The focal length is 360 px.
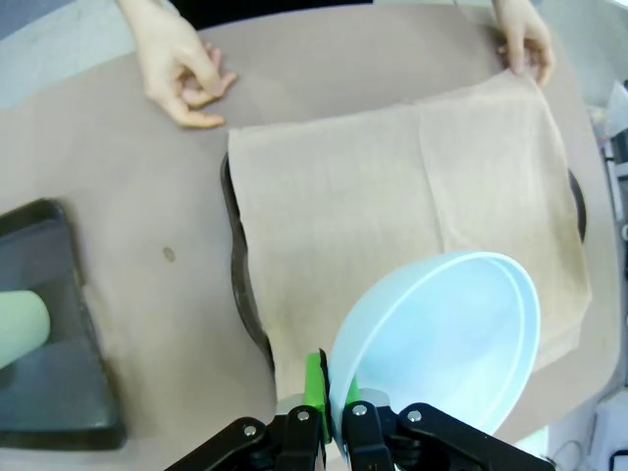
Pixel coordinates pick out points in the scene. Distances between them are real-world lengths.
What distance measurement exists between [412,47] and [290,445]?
1.448ft

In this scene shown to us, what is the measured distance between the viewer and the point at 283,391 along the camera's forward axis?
333 millimetres

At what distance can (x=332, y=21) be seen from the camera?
361 millimetres

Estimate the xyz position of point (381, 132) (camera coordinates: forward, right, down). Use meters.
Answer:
(0.350, 0.076, -0.113)

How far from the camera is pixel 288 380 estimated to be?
0.33 m

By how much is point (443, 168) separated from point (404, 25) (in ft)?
0.66

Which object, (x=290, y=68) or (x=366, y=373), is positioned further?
(x=290, y=68)

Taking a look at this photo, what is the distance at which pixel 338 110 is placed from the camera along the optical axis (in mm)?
362

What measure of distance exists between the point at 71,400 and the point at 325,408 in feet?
1.16

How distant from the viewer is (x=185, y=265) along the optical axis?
0.33 m

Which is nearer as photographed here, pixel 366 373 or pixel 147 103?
pixel 366 373

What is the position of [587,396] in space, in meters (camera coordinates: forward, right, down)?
(0.385, 0.426, 0.235)

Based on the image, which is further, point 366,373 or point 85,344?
point 85,344

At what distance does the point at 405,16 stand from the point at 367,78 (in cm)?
12.1

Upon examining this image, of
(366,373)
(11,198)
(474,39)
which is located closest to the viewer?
(366,373)

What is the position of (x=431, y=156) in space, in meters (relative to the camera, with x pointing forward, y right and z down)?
(0.351, 0.129, -0.091)

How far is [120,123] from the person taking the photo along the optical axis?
1.041 ft

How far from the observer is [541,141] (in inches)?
14.21

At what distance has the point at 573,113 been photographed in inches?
15.73

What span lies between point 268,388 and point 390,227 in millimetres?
205

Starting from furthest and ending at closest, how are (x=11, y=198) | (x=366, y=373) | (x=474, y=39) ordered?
(x=474, y=39), (x=11, y=198), (x=366, y=373)

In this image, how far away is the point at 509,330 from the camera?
0.519 ft

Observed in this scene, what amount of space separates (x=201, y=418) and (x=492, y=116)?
1.553 ft
